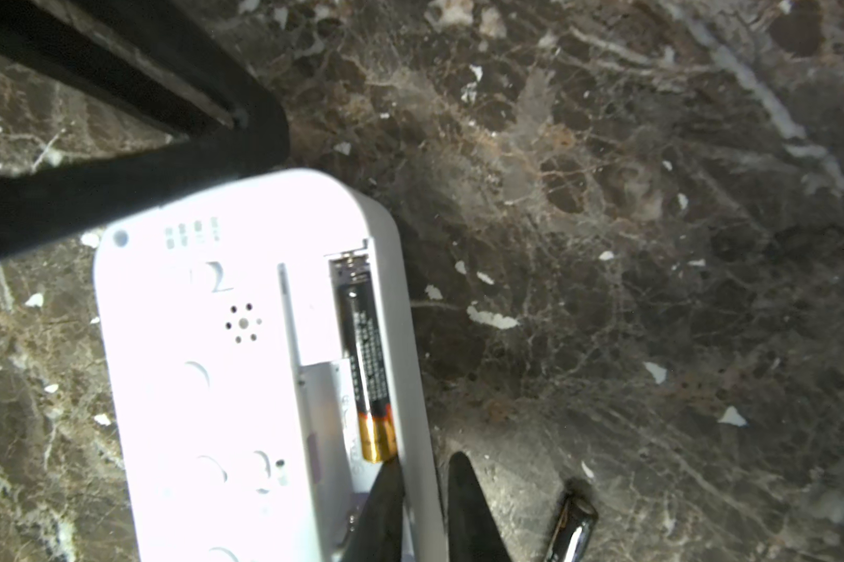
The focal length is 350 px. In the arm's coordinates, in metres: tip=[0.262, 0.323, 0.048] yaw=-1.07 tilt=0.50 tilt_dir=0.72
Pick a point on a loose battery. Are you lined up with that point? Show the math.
Loose battery: pixel (569, 534)
Going straight down, the gripper lands at: (423, 469)
Error right in the image ≈ 0.046 m
Error up in the image ≈ -0.030 m
Image right, in the arm's axes = (cos(yaw), sin(yaw)) = (cos(-1.07), sin(-1.07)) = (0.480, -0.877)
Image up, in the arm's axes = (-sin(yaw), cos(yaw)) = (0.877, 0.480)
Move = error right × image right + error up × image up = 0.046 × (0.480, -0.877) + (-0.030) × (0.877, 0.480) = (-0.004, -0.055) m
New position = tip + move = (0.262, 0.323) + (-0.004, -0.055) = (0.258, 0.268) m
Distance to move = √((-0.004)² + (-0.055)²) = 0.055 m
Lined up (within 0.02 m)? 0.055 ≥ 0.02, so no
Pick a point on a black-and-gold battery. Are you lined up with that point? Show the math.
Black-and-gold battery: pixel (367, 373)
Going straight down, the gripper lands at: (423, 469)
Error right in the image ≈ -0.013 m
Error up in the image ≈ 0.026 m
Image right, in the arm's axes = (cos(yaw), sin(yaw)) = (cos(-1.07), sin(-1.07)) = (0.480, -0.877)
Image up, in the arm's axes = (-sin(yaw), cos(yaw)) = (0.877, 0.480)
Move = error right × image right + error up × image up = -0.013 × (0.480, -0.877) + 0.026 × (0.877, 0.480) = (0.017, 0.024) m
New position = tip + move = (0.262, 0.323) + (0.017, 0.024) = (0.279, 0.347) m
Distance to move = √(0.017² + 0.024²) = 0.029 m
Lined up (within 0.02 m)? 0.029 ≥ 0.02, so no
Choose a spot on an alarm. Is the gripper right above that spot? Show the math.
Alarm: pixel (228, 384)
Going straight down, the gripper lands at: (423, 469)
Error right in the image ≈ -0.047 m
Error up in the image ≈ 0.024 m
Image right, in the arm's axes = (cos(yaw), sin(yaw)) = (cos(-1.07), sin(-1.07)) = (0.480, -0.877)
Image up, in the arm's axes = (-sin(yaw), cos(yaw)) = (0.877, 0.480)
Move = error right × image right + error up × image up = -0.047 × (0.480, -0.877) + 0.024 × (0.877, 0.480) = (-0.002, 0.053) m
New position = tip + move = (0.262, 0.323) + (-0.002, 0.053) = (0.260, 0.376) m
Distance to move = √((-0.002)² + 0.053²) = 0.053 m
Lined up (within 0.02 m)? 0.053 ≥ 0.02, so no
